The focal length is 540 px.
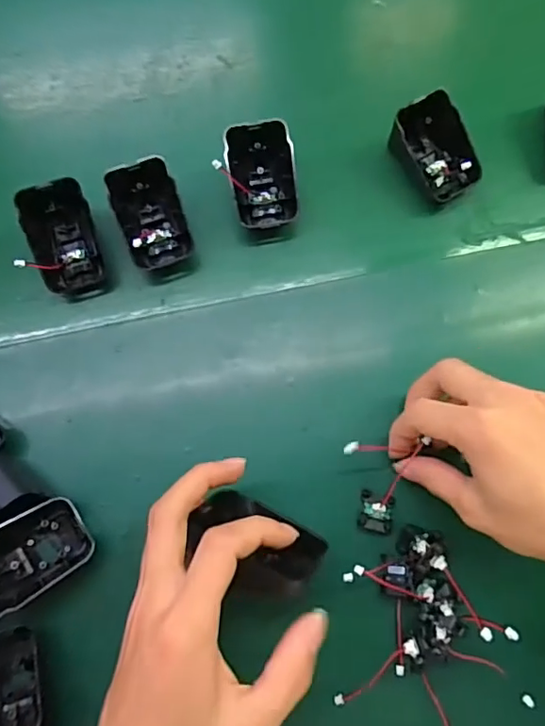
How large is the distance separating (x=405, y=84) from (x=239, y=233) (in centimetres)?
124.2

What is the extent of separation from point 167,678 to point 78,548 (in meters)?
0.130

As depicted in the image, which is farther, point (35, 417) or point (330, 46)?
point (330, 46)

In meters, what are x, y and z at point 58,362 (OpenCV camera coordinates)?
(-0.141, 0.000, 0.356)

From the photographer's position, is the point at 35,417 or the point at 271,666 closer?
the point at 271,666

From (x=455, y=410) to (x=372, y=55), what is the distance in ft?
4.555

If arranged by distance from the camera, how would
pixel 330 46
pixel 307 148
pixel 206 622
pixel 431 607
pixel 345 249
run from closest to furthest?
pixel 206 622
pixel 431 607
pixel 345 249
pixel 330 46
pixel 307 148

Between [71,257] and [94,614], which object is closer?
[94,614]

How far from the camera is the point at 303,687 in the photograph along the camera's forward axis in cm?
24.7

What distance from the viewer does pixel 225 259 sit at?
0.391 m

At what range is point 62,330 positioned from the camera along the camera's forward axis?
1.210ft

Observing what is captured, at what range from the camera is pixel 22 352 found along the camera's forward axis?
359mm

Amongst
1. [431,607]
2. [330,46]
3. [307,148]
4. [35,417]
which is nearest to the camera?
[431,607]

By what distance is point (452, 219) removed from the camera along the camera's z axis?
392 mm

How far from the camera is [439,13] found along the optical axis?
1.269 metres

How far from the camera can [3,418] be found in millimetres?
351

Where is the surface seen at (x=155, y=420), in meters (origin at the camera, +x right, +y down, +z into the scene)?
(-0.076, 0.037, 0.349)

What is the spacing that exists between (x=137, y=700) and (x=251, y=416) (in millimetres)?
167

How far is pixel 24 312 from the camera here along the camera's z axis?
0.378 metres

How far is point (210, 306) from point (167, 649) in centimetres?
21.5

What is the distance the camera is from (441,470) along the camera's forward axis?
30.2 centimetres

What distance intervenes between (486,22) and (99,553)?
136.8 centimetres

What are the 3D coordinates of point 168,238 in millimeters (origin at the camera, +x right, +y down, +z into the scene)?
(-72, -86, 374)
